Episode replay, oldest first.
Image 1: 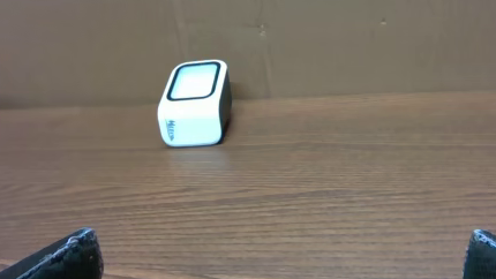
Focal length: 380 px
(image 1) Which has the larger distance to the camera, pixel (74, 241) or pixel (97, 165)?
Pixel (97, 165)
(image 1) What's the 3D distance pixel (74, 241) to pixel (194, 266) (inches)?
11 in
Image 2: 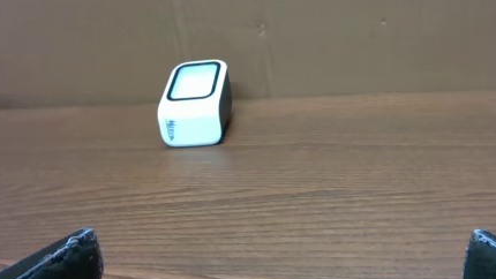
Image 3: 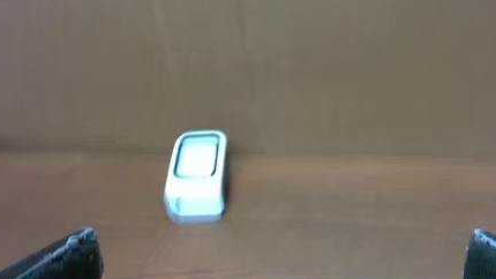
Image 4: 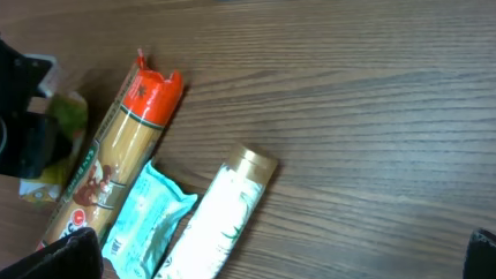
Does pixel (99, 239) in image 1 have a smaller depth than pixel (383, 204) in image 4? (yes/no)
No
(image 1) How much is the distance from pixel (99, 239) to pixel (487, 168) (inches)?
17 in
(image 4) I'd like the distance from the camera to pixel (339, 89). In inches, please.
15 in
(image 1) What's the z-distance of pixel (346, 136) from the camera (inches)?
20 in
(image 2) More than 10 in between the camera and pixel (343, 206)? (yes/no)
Yes
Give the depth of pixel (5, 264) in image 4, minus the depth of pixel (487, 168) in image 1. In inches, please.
6 in
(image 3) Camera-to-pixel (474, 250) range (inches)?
3 in
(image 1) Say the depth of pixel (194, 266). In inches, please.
14 in
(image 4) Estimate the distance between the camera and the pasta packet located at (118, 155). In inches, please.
16 in
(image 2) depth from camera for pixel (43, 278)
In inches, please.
3 in
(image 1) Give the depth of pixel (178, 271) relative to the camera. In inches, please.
14 in
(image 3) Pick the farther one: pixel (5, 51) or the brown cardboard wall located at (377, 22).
Pixel (5, 51)
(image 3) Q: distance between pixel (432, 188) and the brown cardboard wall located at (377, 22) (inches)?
11 in
